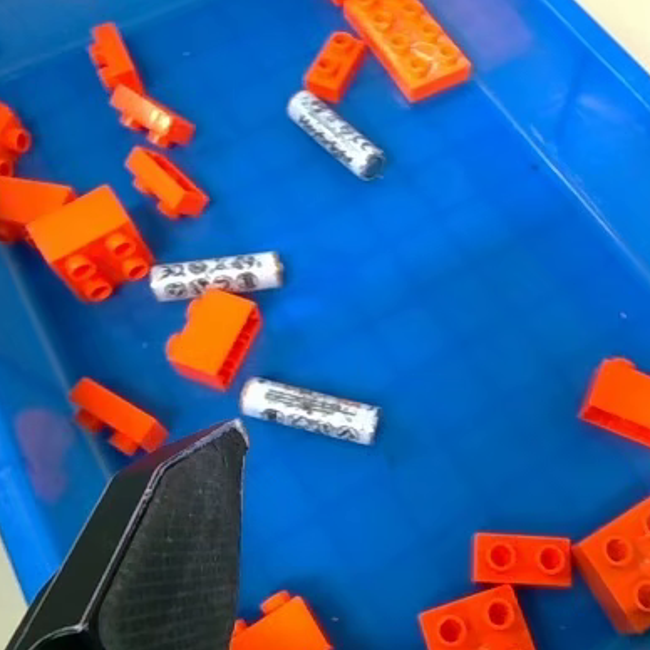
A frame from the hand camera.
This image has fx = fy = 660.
Tell me how wide the batteries is. (in cm) It measures about 1.3 cm.
Depth of the batteries from the viewer in cm? Somewhere near 21.5 cm.
Give the true size of the batteries along its longest axis. (in cm) Roughly 4.5 cm.
